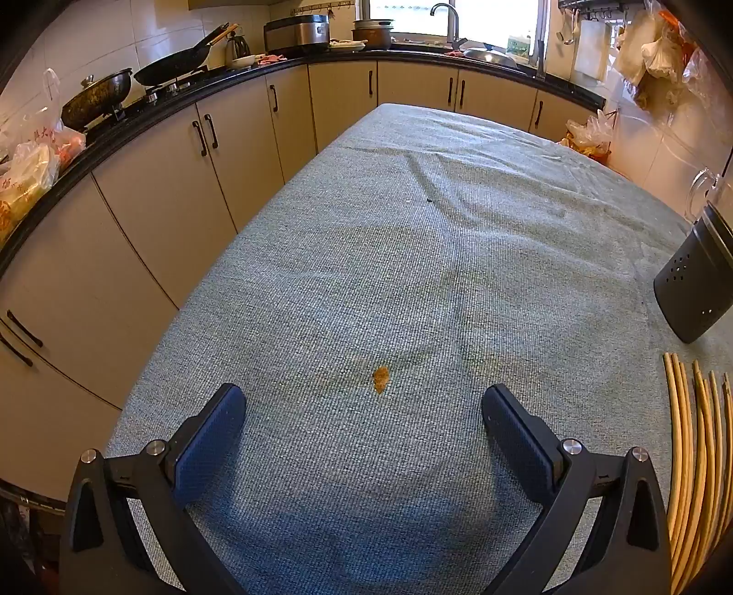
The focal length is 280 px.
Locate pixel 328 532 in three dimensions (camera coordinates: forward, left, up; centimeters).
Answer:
(7.8, 1.3, -8.4)

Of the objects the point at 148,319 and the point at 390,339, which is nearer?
the point at 390,339

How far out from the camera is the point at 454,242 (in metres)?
0.17

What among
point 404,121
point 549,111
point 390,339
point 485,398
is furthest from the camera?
point 549,111

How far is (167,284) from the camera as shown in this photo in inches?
28.11

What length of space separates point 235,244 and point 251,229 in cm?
1.6

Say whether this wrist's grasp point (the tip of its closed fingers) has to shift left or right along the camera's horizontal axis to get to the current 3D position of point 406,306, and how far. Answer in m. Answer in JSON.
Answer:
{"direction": "right", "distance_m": 0.021}

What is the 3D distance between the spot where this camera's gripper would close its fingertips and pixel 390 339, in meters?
0.02

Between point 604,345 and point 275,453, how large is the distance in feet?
0.60

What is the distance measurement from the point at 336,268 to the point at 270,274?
3.7 cm

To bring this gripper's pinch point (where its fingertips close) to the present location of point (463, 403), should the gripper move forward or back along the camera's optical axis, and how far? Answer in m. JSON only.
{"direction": "back", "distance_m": 0.021}

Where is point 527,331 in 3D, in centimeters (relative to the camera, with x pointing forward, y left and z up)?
(12.9, -8.5, -1.4)

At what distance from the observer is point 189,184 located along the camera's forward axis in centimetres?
68.6

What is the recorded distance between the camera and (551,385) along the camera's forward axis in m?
0.11

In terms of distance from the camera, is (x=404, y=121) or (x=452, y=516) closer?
(x=452, y=516)

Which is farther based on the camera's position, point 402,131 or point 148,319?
point 148,319

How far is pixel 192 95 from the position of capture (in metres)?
0.54

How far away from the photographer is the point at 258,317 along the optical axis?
0.14m

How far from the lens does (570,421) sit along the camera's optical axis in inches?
3.91

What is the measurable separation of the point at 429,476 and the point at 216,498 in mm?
86

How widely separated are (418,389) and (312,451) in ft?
0.17

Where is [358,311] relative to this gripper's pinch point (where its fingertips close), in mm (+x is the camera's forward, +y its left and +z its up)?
(7, 3, 31)

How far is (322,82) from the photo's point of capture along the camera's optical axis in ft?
3.46

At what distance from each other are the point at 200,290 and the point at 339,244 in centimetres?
8.8

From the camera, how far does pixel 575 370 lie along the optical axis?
11.5 cm

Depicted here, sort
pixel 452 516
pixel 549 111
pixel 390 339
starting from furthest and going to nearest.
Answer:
pixel 549 111, pixel 390 339, pixel 452 516

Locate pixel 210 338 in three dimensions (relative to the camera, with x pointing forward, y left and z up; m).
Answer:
(0.127, 0.078, -0.017)
